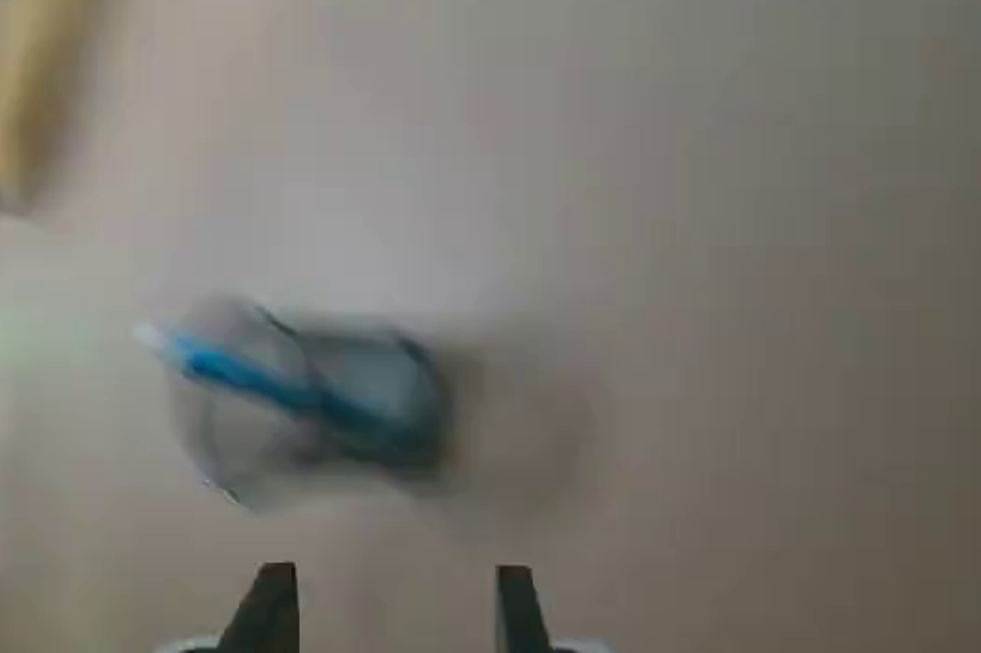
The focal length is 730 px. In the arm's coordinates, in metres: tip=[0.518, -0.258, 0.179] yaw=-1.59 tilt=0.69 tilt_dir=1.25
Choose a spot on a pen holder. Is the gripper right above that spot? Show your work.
Pen holder: pixel (332, 403)
Going straight down, the gripper lands at: (693, 498)
Offset right in the picture ≈ -0.173 m
Offset up in the picture ≈ 0.040 m
Picture right, in the arm's axes = (cos(yaw), sin(yaw)) = (cos(-1.59), sin(-1.59)) = (-0.019, -1.000)
Picture up, in the arm's axes = (-sin(yaw), cos(yaw)) = (1.000, -0.019)
Move = offset right · picture right + offset up · picture up = -0.173 · (-0.019, -1.000) + 0.040 · (1.000, -0.019) = (0.043, 0.172) m
Target = tip + move = (0.518, -0.258) + (0.043, 0.172) = (0.561, -0.086) m
Distance to move = √(0.043² + 0.172²) = 0.177 m
Lined up (within 0.02 m)? 0.177 ≥ 0.02, so no
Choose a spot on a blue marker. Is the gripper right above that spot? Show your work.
Blue marker: pixel (258, 381)
Going straight down, the gripper lands at: (693, 498)
Offset right in the picture ≈ -0.189 m
Offset up in the picture ≈ 0.051 m
Picture right, in the arm's axes = (cos(yaw), sin(yaw)) = (cos(-1.59), sin(-1.59)) = (-0.019, -1.000)
Picture up, in the arm's axes = (-sin(yaw), cos(yaw)) = (1.000, -0.019)
Move = offset right · picture right + offset up · picture up = -0.189 · (-0.019, -1.000) + 0.051 · (1.000, -0.019) = (0.055, 0.188) m
Target = tip + move = (0.518, -0.258) + (0.055, 0.188) = (0.573, -0.070) m
Distance to move = √(0.055² + 0.188²) = 0.196 m
Lined up (within 0.02 m)? 0.196 ≥ 0.02, so no
